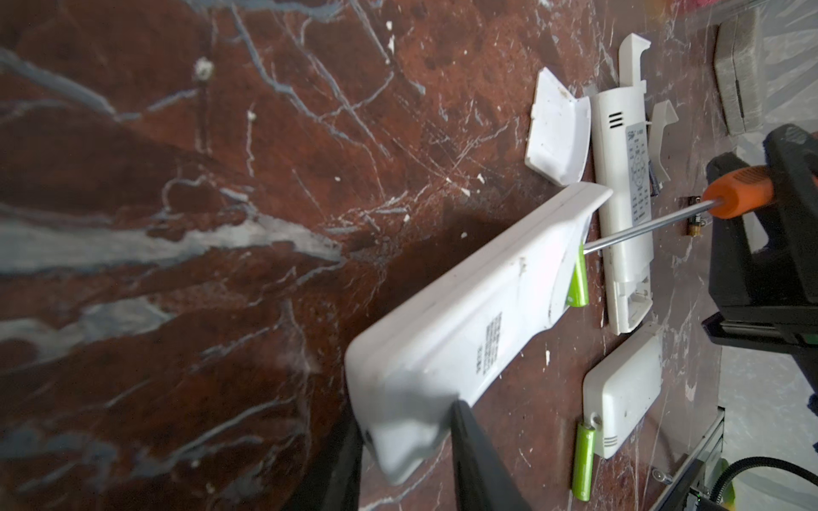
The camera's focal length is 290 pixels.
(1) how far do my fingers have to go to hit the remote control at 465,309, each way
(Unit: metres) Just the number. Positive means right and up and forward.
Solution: [+0.018, +0.035, +0.009]
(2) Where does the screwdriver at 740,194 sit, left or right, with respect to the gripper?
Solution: right
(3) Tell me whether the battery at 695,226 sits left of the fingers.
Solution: No.
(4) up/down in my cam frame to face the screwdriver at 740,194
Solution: up
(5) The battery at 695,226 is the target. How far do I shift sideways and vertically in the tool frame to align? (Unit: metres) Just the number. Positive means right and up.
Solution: [+0.336, -0.033]
